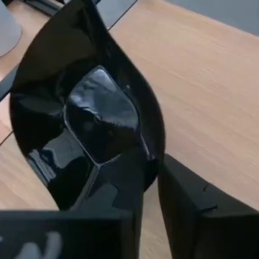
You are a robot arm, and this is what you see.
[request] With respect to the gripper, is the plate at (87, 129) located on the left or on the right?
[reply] left
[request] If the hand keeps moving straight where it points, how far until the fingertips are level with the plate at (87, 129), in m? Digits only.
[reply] 0.016
